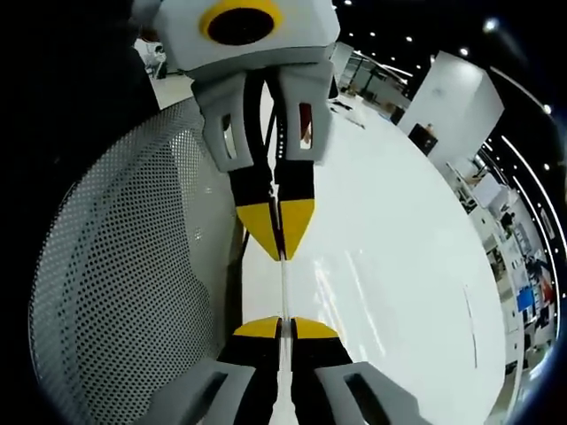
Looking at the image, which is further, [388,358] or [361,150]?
[361,150]

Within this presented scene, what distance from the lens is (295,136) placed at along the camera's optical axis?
98 millimetres

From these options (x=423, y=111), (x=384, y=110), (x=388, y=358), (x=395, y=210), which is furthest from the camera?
(x=384, y=110)

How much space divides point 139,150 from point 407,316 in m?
0.404

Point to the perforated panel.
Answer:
[134,257]

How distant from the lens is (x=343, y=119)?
725mm

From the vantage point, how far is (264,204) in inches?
4.57

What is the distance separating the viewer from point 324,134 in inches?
3.78

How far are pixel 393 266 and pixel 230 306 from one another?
275 mm

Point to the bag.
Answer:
[283,288]

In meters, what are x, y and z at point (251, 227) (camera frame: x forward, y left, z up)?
(0.123, 0.022, -0.002)

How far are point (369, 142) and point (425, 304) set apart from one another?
62.2 cm

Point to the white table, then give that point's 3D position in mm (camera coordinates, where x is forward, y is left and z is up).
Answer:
(399, 265), at (294, -212, -74)

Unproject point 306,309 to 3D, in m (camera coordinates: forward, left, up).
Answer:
(0.207, -0.026, -0.101)

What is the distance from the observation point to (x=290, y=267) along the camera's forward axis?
23.5cm

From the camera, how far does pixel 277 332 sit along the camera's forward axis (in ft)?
0.273

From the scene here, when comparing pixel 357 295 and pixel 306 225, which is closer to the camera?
pixel 306 225

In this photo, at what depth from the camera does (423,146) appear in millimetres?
1710

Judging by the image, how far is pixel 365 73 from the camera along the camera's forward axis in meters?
3.712

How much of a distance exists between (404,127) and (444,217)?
8.297ft
